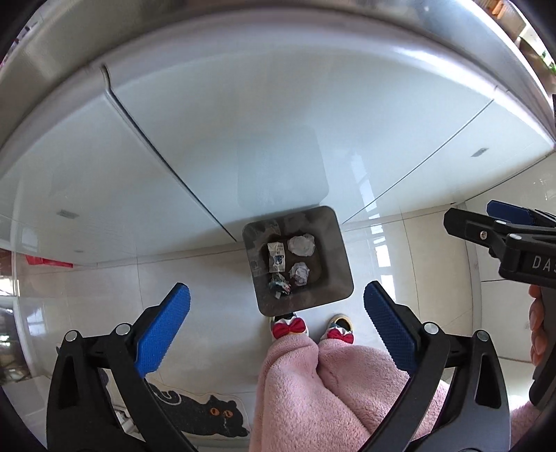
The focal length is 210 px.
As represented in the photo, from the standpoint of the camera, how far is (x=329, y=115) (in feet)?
0.546

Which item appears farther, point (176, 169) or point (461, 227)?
point (176, 169)

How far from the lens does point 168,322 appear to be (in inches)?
3.19

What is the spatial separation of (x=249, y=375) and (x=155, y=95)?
89.3 centimetres

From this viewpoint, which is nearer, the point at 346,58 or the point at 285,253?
the point at 346,58

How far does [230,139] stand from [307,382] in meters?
0.476

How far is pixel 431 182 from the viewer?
1.369 feet

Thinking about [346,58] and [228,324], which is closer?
[346,58]

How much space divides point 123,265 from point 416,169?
1051 mm

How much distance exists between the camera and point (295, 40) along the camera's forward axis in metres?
0.088

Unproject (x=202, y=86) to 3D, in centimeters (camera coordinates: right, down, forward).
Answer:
(-5.0, -9.0, 11.2)

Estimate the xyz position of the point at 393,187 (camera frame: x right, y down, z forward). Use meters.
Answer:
(0.244, -0.077, 0.403)

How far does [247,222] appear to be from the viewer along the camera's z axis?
1.606 ft

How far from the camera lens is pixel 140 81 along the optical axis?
89 millimetres

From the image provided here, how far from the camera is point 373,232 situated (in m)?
0.823

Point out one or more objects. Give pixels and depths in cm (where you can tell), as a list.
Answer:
- small dark crushed wrapper (279,285): 49.2 cm
- black cat-shaped mat (208,414)
- floor (104,305): 68.8 cm
- flattened printed carton (276,256): 58.3 cm
- trash bin (338,278): 43.9 cm

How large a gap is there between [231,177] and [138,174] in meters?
0.113

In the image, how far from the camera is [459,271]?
810mm
